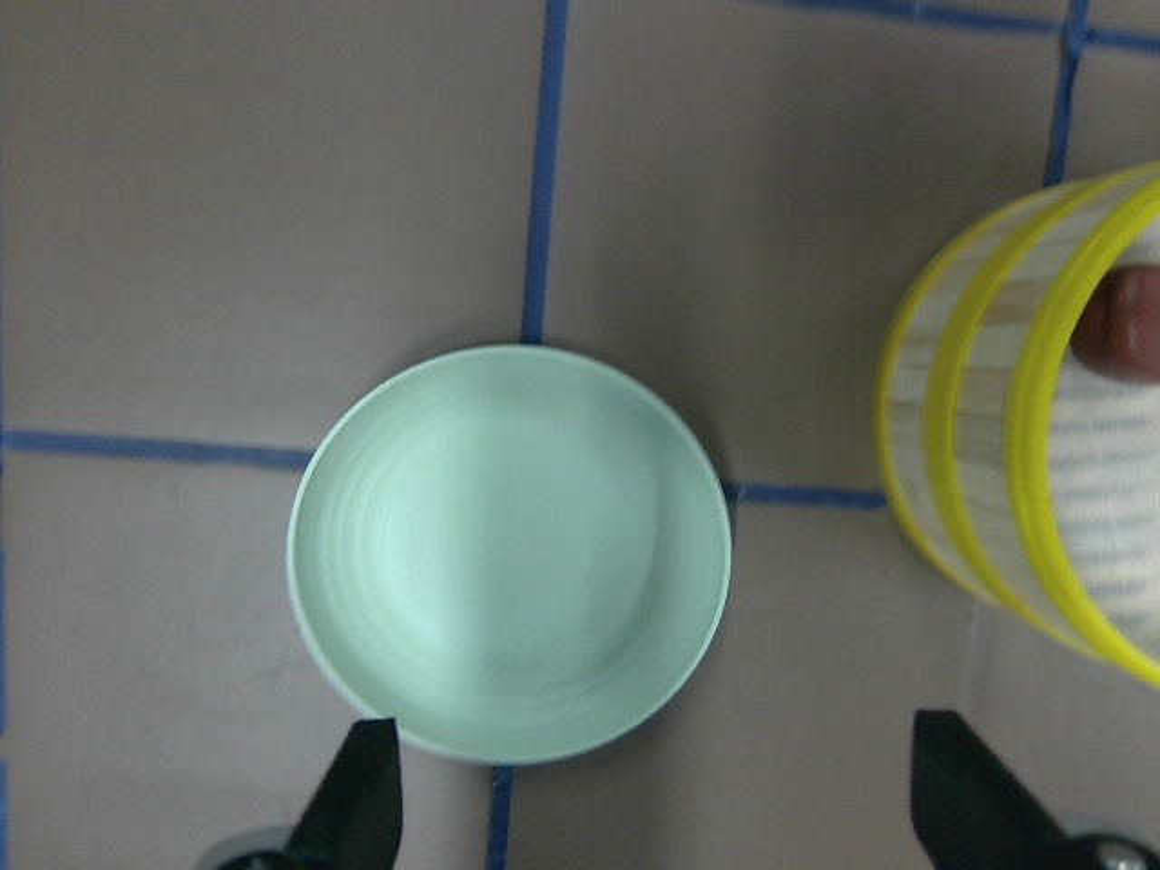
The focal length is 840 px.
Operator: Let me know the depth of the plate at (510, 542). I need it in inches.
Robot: 15.9 inches
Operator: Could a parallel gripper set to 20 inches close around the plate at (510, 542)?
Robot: yes
